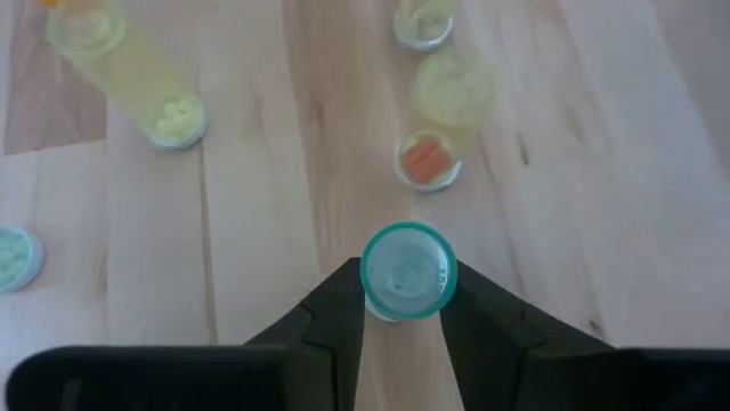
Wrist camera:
Work out whether point (653,307) or point (447,312) is the more distant one.
A: point (447,312)
B: point (653,307)
Answer: B: point (653,307)
Work out whether point (61,21) or point (345,147) is the more distant one.
A: point (345,147)
B: point (61,21)
Answer: A: point (345,147)
Work out whether point (319,186) or point (557,330) is the more distant one.
A: point (557,330)
B: point (319,186)
Answer: B: point (319,186)
Taking depth into account, what's the distance between point (557,330) and point (447,312)?
A: 5.9 cm
B: 3.2 cm
Answer: B: 3.2 cm
Is the separation between point (98,160) and the camera under 9 cm?
A: No
B: Yes
Answer: A: No
how far between point (653,307) and point (98,160)
A: 33.9 cm
B: 24.0 cm
C: 17.1 cm
Answer: B: 24.0 cm
Between point (319,186) and point (61,21), how far is it?
A: 6.1 cm
B: 9.8 cm
Answer: B: 9.8 cm
